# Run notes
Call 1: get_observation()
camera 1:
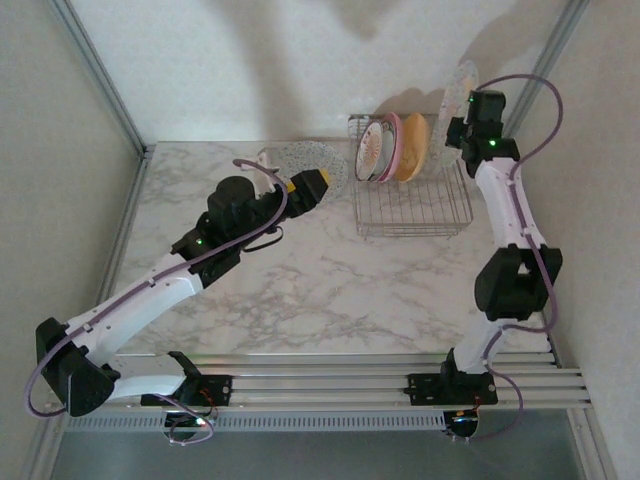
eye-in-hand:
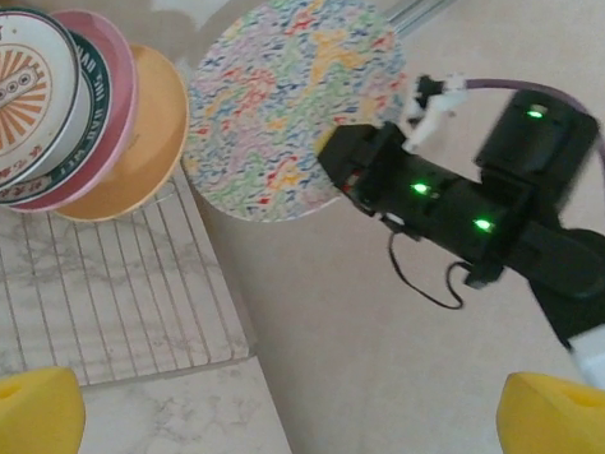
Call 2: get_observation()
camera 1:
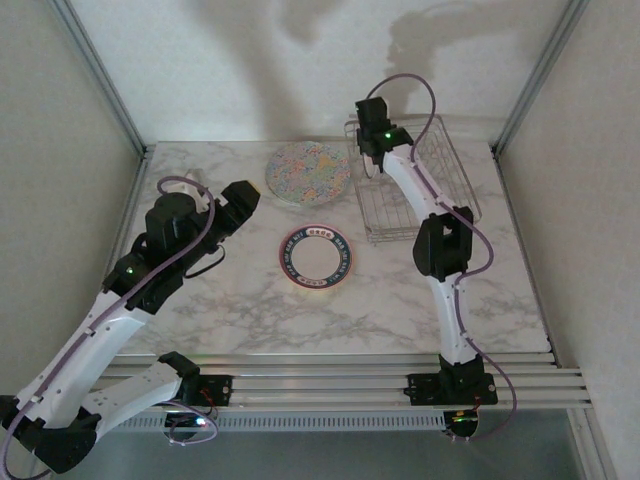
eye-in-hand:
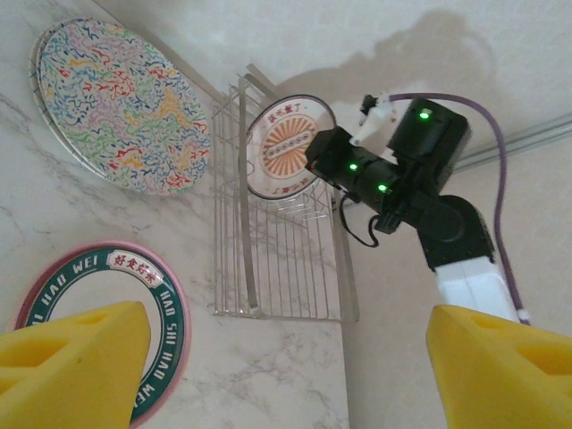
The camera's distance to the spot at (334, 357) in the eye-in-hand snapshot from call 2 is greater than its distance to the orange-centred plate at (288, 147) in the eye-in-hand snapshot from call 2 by 19 cm.
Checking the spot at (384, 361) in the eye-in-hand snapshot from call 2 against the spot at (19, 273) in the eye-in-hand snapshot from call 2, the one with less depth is the spot at (19, 273) in the eye-in-hand snapshot from call 2.
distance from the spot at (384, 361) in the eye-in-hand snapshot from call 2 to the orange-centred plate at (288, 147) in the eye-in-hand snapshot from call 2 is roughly 55 cm
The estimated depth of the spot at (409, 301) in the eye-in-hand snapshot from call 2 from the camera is 82 cm.
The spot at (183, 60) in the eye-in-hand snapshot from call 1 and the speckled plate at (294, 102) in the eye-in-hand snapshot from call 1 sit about 27 cm from each other.
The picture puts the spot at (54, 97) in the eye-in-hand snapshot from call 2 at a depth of 39 cm.
